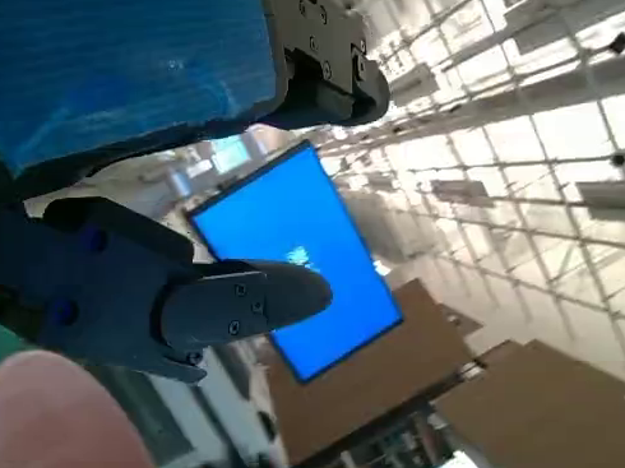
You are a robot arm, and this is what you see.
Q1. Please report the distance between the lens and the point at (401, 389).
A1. That's 359.9 cm.

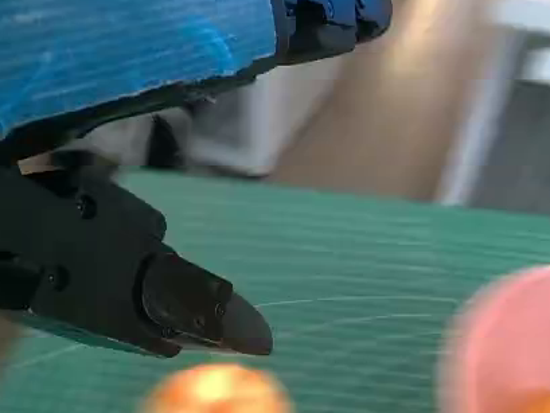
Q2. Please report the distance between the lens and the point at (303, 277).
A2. That's 38.0 cm.

